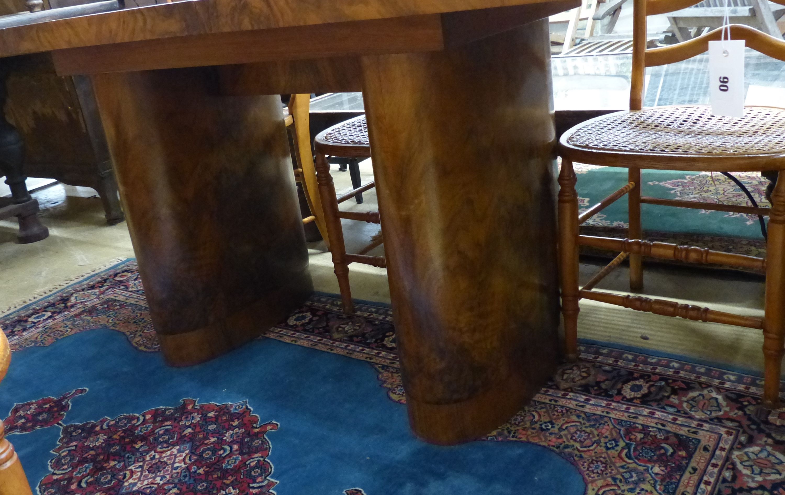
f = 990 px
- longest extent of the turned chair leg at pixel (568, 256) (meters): 0.39
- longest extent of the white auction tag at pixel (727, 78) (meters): 0.13
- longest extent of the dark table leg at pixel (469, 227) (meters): 0.69
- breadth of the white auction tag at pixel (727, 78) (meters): 0.06
